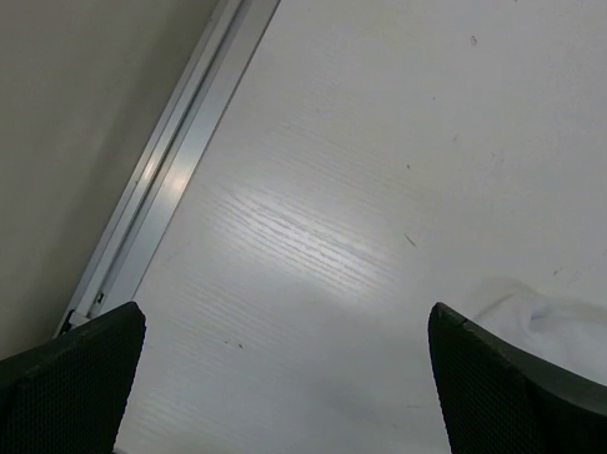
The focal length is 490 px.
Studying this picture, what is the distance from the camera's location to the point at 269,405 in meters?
0.37

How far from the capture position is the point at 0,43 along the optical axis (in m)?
0.41

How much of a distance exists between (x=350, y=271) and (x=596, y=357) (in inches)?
7.84

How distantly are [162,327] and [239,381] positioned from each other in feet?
0.24

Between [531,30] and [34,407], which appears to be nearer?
[34,407]

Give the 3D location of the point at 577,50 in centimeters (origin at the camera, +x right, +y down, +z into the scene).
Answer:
(21.8, -14.0, 39.5)

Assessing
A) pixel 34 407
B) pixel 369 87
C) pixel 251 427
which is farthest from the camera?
pixel 369 87

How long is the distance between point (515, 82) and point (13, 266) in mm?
423

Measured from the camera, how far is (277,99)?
0.40 m

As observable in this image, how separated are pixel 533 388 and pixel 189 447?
1.123 feet

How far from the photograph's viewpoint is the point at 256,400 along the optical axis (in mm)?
369

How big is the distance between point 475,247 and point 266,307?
0.17m

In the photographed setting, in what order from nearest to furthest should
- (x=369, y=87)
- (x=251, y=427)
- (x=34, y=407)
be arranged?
1. (x=34, y=407)
2. (x=251, y=427)
3. (x=369, y=87)

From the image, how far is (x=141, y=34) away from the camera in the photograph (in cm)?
40.4

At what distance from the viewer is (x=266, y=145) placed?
1.284ft

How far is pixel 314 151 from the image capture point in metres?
0.39

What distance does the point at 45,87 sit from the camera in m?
0.40

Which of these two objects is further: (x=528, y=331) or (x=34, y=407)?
(x=528, y=331)

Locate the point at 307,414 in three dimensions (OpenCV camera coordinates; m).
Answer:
(0.003, 0.144, 0.367)

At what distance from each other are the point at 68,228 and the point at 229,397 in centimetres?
18.4

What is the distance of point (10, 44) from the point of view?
1.328 feet

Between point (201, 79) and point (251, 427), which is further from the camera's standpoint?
point (201, 79)

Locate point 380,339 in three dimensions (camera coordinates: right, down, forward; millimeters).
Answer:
(59, 87, 372)
